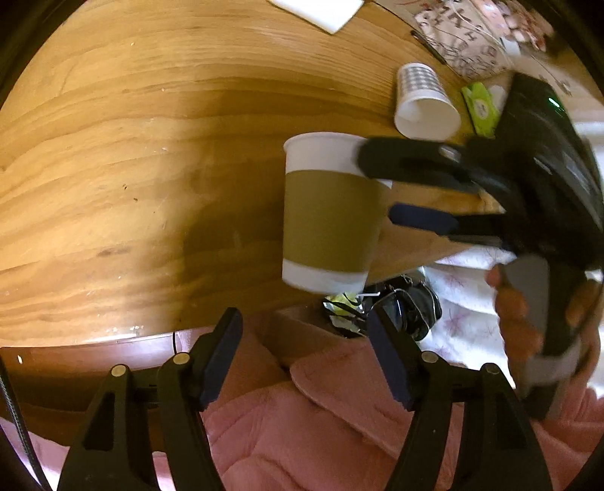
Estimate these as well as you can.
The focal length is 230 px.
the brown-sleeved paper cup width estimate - 2.1 inches
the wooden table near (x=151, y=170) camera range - 4.6 inches
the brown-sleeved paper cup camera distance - 4.2 inches
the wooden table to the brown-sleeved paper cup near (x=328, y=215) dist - 4.4 inches
